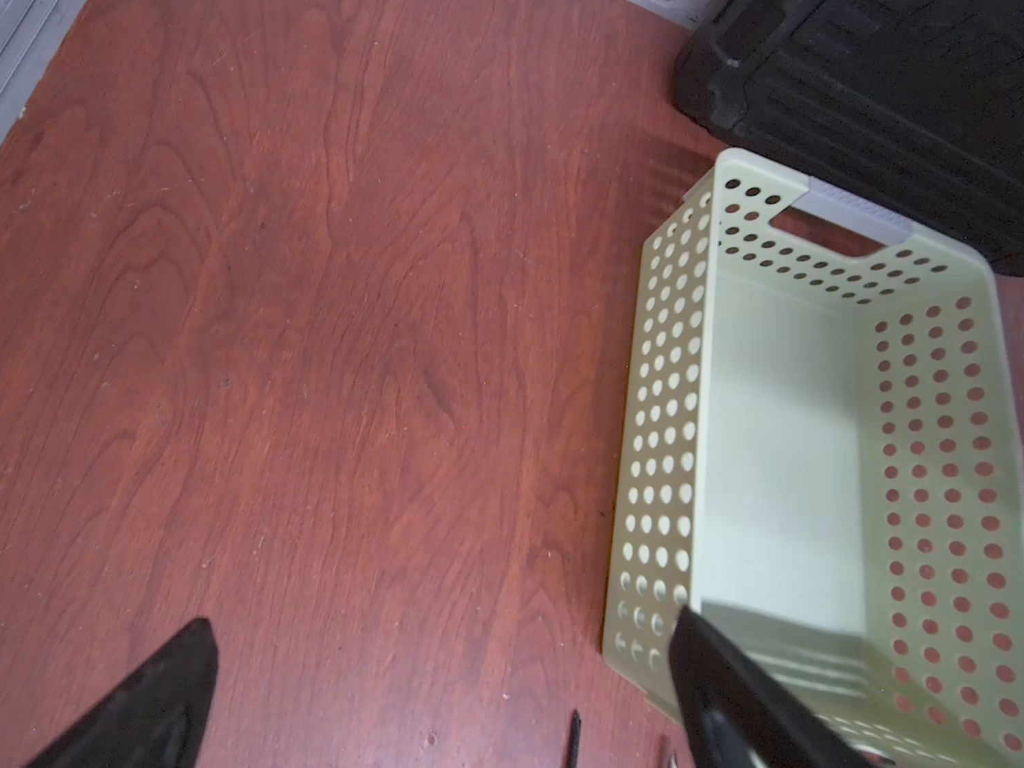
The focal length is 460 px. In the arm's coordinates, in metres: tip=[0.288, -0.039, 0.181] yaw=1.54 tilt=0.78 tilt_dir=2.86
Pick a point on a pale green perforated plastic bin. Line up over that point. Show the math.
Pale green perforated plastic bin: at (825, 506)
Spot straight below the gripper: (377, 547)
Offset right in the picture ≈ 0.309 m
Offset up in the picture ≈ 0.020 m
Picture right, in the arm's axes = (cos(yaw), sin(yaw)) = (cos(1.54), sin(1.54)) = (0.031, 1.000)
Picture up, in the arm's axes = (-sin(yaw), cos(yaw)) = (-1.000, 0.031)
Move = offset right × picture right + offset up × picture up = 0.309 × (0.031, 1.000) + 0.020 × (-1.000, 0.031) = (-0.010, 0.310) m
Goal = tip + move = (0.288, -0.039) + (-0.010, 0.310) = (0.278, 0.271) m
Length of the move = √((-0.010)² + 0.310²) = 0.310 m
Lined up before the move (within 0.02 m)? 0.310 ≥ 0.02, so no
